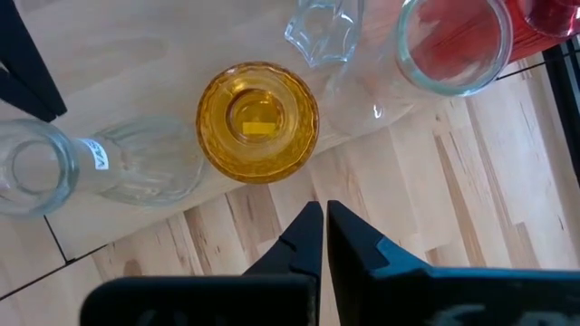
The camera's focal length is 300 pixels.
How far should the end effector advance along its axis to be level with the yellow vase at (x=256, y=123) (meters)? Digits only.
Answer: 0.054
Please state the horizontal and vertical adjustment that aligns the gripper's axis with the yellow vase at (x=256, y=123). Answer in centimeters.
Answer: 3.1 to the left / 2.1 up
